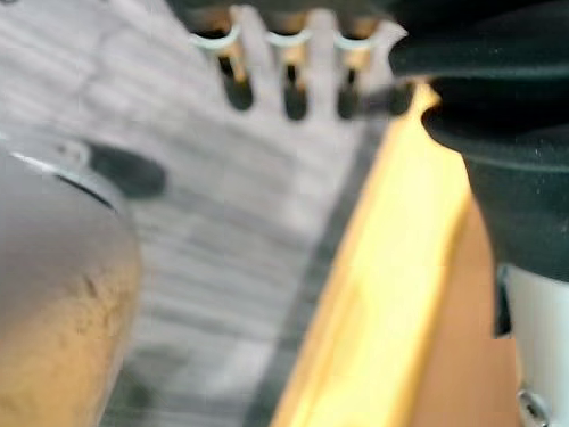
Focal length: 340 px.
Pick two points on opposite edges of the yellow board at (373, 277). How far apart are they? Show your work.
Physical size ≈ 17.0 cm
Endpoints: (335, 263), (439, 303)
Apparent size = √((439 - 335)² + (303 - 263)²) = 111 px
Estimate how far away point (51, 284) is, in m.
0.120
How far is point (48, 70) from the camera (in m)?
0.471
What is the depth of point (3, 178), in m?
0.150
